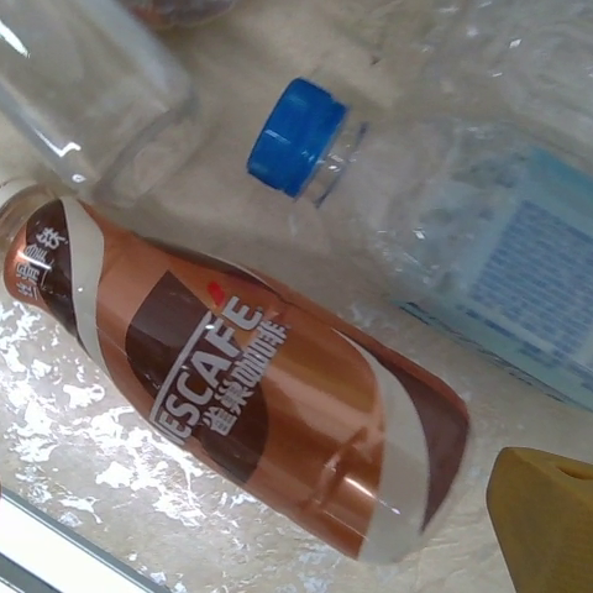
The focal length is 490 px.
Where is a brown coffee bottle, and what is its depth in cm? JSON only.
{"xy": [255, 409], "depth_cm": 12.1}
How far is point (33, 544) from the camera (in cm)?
18.1
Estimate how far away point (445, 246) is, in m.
0.127
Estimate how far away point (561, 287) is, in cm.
12.6
